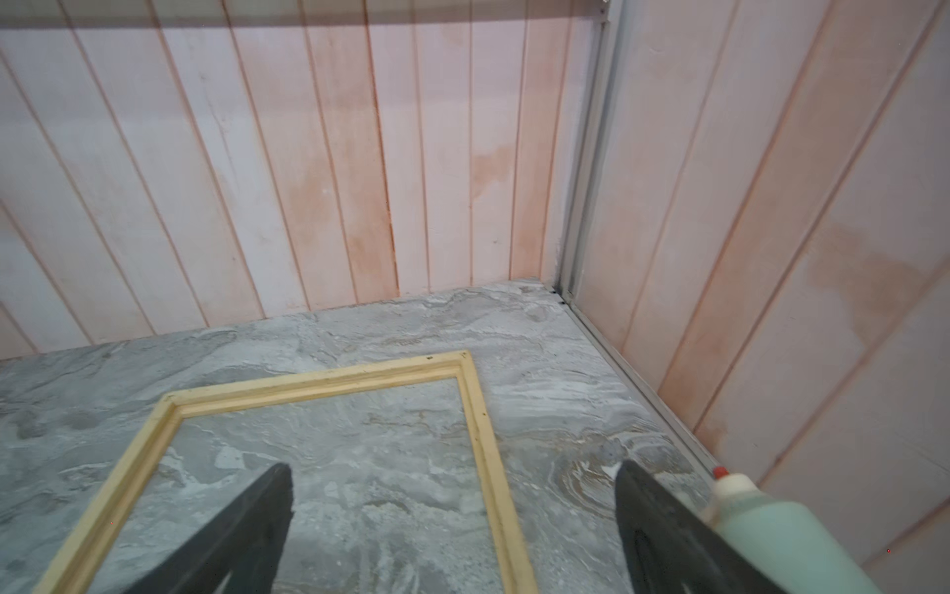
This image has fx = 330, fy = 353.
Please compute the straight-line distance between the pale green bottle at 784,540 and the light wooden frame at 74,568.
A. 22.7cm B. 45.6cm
B. 45.6cm

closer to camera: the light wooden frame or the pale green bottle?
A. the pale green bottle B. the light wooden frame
A. the pale green bottle

